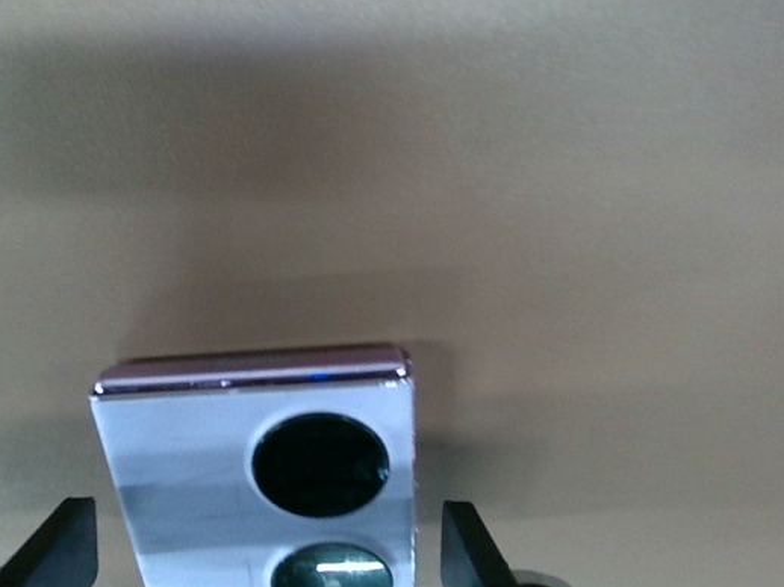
distance, fingertips to the slim phone at column 261, row 466: 3.6 centimeters.
